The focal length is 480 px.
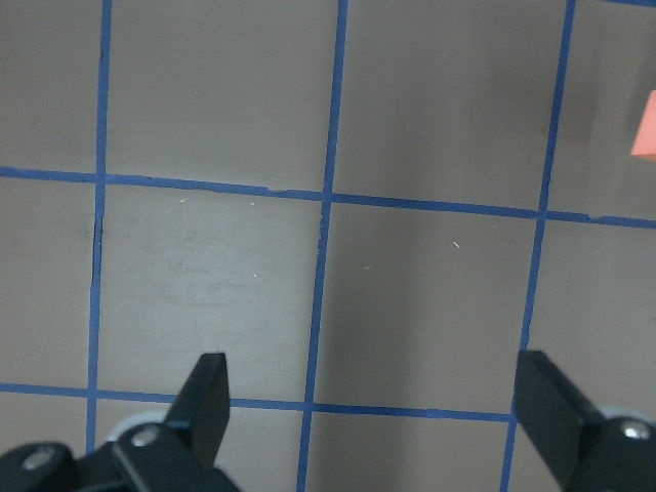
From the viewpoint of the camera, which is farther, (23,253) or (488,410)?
(488,410)

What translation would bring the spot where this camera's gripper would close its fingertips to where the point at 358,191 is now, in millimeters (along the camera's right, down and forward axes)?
(12, -96, 358)

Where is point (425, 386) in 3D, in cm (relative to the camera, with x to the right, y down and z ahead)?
(10.2, 16.2, 54.7)

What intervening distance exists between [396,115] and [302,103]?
10.0cm

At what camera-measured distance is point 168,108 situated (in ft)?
1.631

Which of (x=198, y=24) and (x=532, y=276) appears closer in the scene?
(x=198, y=24)

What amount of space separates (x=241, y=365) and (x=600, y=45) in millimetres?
523

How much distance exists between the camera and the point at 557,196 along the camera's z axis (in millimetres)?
531

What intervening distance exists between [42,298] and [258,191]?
0.849 feet

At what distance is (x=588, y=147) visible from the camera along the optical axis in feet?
1.727

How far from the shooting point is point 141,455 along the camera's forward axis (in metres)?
0.093

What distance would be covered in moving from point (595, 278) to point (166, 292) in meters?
0.478

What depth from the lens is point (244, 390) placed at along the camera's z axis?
21.07 inches

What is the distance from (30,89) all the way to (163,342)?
11.64 inches

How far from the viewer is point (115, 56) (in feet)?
1.604

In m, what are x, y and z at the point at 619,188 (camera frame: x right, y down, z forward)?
(0.316, -0.063, 0.534)

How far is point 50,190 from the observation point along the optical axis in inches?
19.68

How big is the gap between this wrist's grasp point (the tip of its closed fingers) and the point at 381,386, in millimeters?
406

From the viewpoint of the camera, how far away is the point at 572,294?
545 millimetres

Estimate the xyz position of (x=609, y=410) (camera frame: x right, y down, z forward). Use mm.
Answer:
(321, 196, 563)

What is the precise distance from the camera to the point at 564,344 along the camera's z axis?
21.68 inches

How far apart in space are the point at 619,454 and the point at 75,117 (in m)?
0.544

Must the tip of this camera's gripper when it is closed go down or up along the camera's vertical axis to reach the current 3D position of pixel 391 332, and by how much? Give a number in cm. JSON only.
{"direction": "down", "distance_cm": 6.0}

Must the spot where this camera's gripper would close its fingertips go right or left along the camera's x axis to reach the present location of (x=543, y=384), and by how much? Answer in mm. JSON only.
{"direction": "right", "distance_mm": 42}
